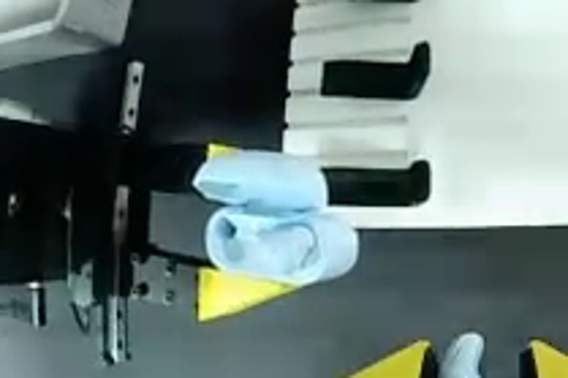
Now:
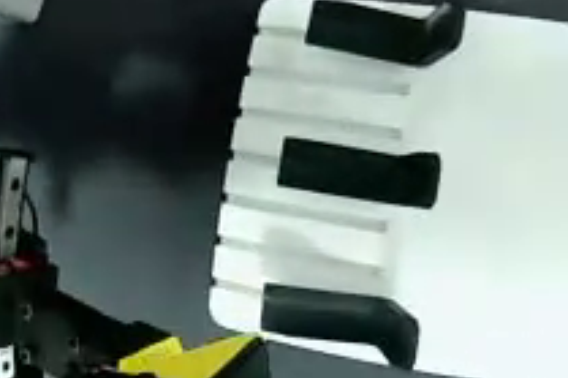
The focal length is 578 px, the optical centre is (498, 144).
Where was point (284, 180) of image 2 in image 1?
[326, 92]
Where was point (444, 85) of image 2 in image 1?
[433, 10]
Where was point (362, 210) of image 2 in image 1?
[388, 109]
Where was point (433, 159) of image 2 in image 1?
[424, 46]
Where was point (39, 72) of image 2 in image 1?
hidden
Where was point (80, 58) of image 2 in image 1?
[163, 58]
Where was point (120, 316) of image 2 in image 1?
hidden
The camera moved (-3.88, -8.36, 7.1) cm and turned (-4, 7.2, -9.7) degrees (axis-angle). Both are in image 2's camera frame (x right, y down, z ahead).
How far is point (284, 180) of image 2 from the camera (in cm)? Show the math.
Same point in image 1: (326, 92)
Lens distortion: too large to triangulate
Depth by eye ≈ 21.9 cm
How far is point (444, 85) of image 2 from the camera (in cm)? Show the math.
Same point in image 1: (433, 10)
Lens distortion: small
Corrected for the turn = (433, 10) rotated by (4, -7.2, 9.7) degrees = (385, -52)
Parallax in y = -52 − 85 = -137 px
Pixels from centre = -52 − 144 = -196 px
Depth = (focal length × move down − pixels from centre × move ahead) / parallax = (578 × (-8.36) − (-196) × 7.1) / (-137) = (-4832.08 − (-1391.6)) / (-137) = -3440.48 / (-137) = 25.1 cm
